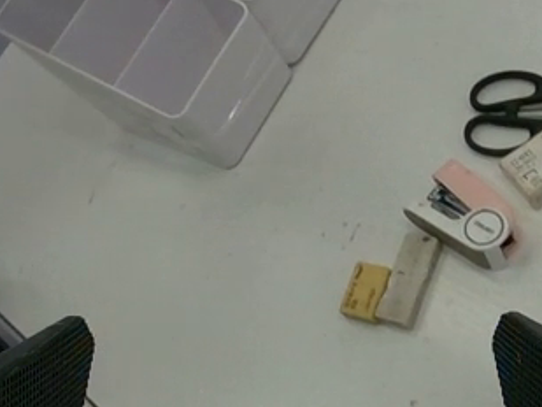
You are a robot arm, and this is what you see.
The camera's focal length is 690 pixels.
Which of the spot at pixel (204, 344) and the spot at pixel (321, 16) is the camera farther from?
spot at pixel (321, 16)
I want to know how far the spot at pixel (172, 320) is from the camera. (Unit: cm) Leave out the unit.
46.5
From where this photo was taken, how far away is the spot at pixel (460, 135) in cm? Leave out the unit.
42.4
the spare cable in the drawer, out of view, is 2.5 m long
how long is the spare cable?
2.5 m
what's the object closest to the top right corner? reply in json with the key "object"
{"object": "scissors"}
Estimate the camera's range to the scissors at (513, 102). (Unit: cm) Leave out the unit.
41.1
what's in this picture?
it's a view from a gripper's camera of a pale tabletop with a few stationery items on the right and light-coloured plastic containers at the top left.
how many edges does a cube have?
12 edges
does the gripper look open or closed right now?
it looks open, with its two fingertips far apart.
